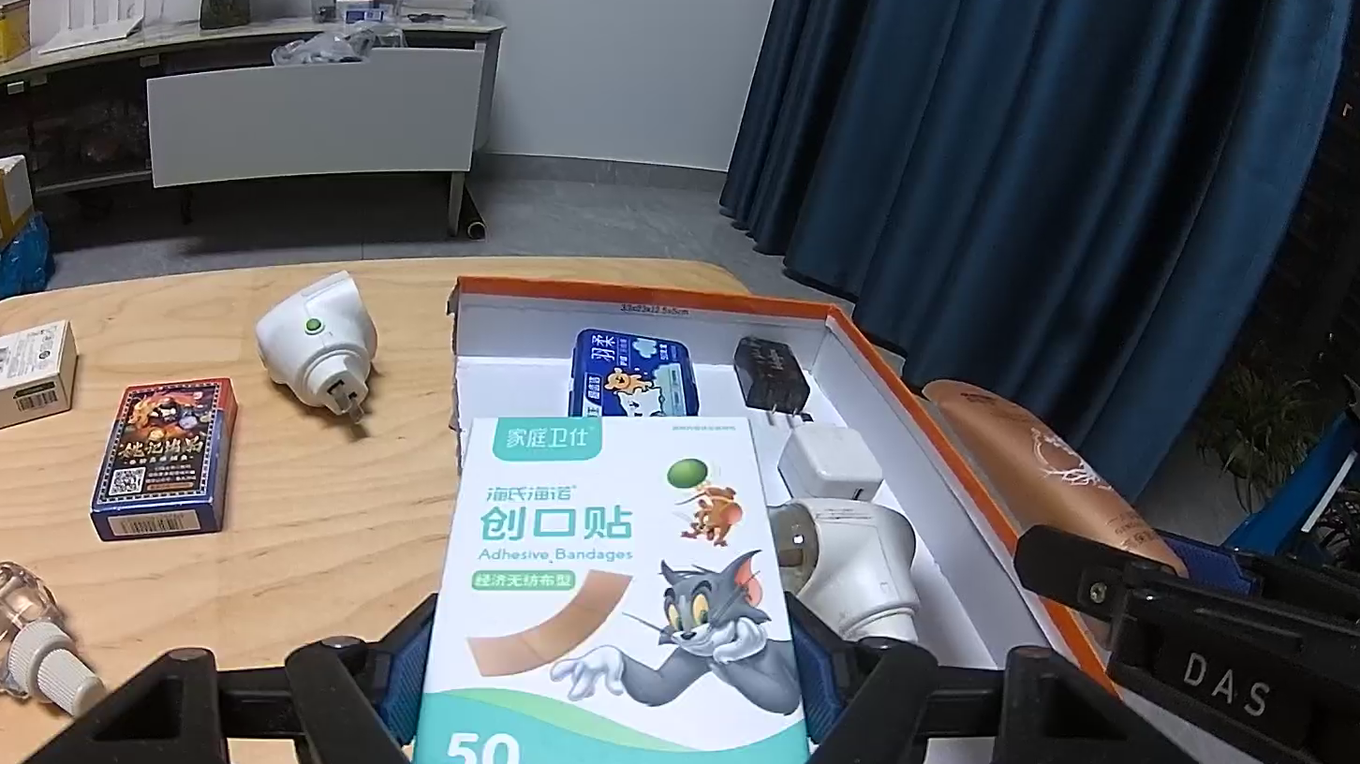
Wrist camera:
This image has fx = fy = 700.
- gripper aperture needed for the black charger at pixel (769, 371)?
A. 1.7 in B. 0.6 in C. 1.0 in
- A
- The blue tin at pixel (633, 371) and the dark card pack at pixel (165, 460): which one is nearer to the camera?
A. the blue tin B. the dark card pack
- B
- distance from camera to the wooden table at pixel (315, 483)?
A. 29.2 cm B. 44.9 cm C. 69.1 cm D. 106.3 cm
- A
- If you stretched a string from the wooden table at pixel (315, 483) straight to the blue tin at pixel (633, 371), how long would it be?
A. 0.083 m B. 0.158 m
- B
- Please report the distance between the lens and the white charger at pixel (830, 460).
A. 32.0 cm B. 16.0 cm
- A
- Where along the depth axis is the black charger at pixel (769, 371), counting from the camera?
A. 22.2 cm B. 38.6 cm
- B
